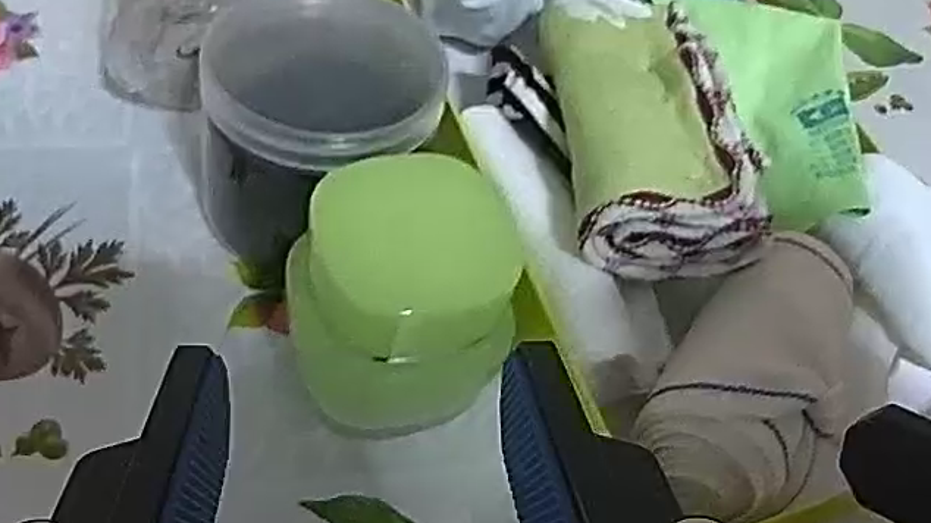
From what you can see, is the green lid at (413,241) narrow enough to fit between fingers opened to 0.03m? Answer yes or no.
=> no
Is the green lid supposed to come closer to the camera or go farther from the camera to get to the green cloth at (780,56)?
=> farther
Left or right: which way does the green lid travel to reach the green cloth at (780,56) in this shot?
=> right
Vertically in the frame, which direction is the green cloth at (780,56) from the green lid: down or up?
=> up
